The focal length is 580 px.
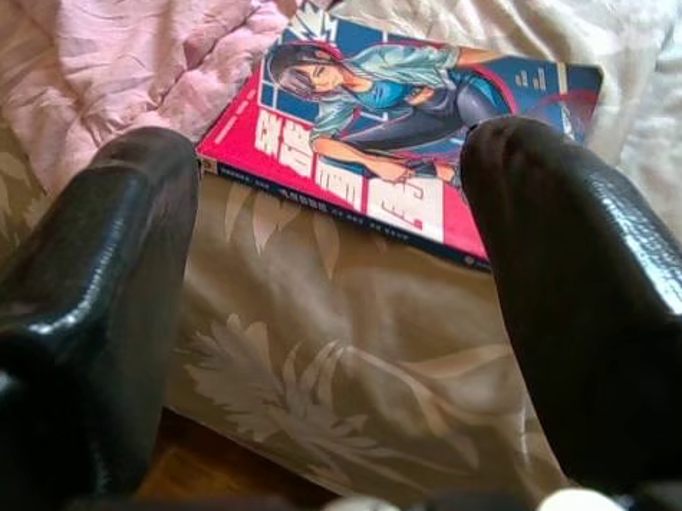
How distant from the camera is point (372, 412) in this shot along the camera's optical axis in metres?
0.320

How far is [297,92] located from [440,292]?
0.161m

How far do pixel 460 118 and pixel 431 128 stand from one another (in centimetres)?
1.9

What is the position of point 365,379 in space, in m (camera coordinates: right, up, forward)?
(0.013, -0.067, 0.312)

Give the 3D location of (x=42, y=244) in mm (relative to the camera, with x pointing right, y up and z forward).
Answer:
(-32, 1, 60)

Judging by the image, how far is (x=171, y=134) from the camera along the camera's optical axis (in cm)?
8.9

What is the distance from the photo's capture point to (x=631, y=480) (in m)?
0.071

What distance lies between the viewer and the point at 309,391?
1.096 feet

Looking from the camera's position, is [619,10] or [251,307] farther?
[619,10]

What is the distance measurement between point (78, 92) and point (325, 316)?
211 millimetres

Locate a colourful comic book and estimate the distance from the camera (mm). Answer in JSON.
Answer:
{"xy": [404, 138], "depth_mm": 346}

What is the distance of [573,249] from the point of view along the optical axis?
0.216 feet

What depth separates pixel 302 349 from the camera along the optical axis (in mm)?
323

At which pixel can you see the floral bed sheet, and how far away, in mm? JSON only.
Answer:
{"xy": [330, 372], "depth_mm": 319}

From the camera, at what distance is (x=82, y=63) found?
35.9 centimetres

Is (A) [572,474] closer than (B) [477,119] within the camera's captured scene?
Yes

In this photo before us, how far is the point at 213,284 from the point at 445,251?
136 mm

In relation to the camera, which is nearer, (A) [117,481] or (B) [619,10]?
(A) [117,481]

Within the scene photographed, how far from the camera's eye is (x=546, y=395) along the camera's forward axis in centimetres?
7.8
